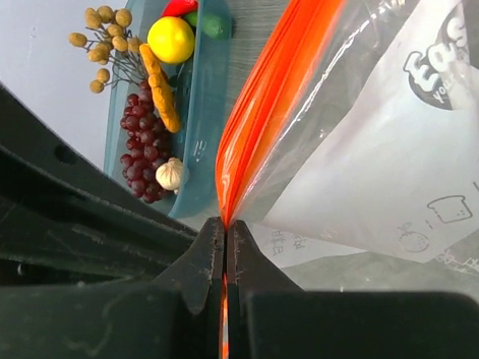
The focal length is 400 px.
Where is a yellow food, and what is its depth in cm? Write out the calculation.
Position in the image: (163, 95)
Opposite edges: (149, 46), (171, 131)
Size in the image = √((171 − 149)² + (131 − 46)²) = 88 px
Actual size ≈ 12.7 cm
Depth = focal length × actual size ÷ size in the image = 400 × 12.7 ÷ 88 = 57.7 cm
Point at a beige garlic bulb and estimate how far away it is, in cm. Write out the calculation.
Position in the image: (169, 173)
Opposite edges: (165, 188), (173, 158)
Size in the image = √((173 − 165)² + (188 − 158)²) = 31 px
Actual size ≈ 4.5 cm
Depth = focal length × actual size ÷ size in the image = 400 × 4.5 ÷ 31 = 58.1 cm
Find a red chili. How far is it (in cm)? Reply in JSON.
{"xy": [185, 1], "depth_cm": 53.8}
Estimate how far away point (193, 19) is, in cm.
55.8
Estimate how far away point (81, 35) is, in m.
0.61
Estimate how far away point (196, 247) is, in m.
0.11
